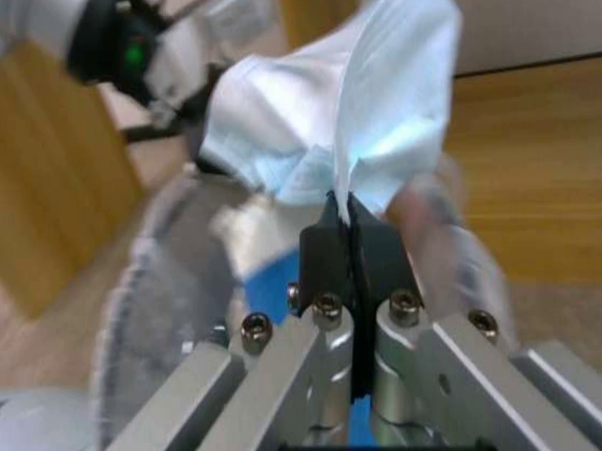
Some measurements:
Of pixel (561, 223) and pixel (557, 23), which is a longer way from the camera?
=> My answer is pixel (557, 23).
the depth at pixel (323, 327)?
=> About 9.1 centimeters.
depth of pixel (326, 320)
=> About 9.1 centimeters.
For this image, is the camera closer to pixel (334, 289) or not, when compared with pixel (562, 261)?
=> Yes.
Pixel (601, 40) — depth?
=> 78.0 centimeters, roughly.
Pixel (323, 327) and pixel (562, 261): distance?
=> About 53.6 centimeters, straight-line.
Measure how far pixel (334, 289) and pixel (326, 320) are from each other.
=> Estimated: 1.3 centimeters.
